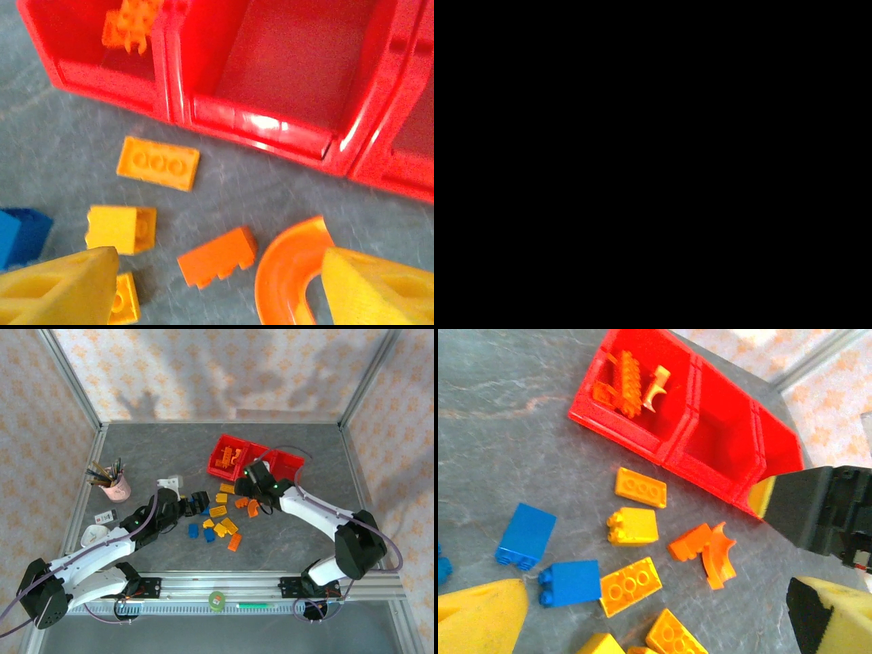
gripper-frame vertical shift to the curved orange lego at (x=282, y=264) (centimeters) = 6.5 down
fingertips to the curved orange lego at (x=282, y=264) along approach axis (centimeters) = 5.8
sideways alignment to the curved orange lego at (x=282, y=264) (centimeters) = 4.1 right
